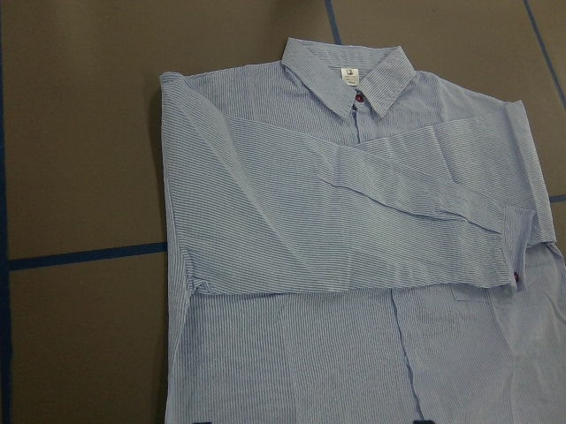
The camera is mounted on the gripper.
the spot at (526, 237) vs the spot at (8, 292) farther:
spot at (526, 237)
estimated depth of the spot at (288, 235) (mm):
450
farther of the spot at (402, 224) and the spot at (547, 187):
spot at (547, 187)
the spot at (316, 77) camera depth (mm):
521
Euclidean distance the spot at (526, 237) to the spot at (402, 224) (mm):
181
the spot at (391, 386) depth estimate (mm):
438
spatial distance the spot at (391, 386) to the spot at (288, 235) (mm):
195
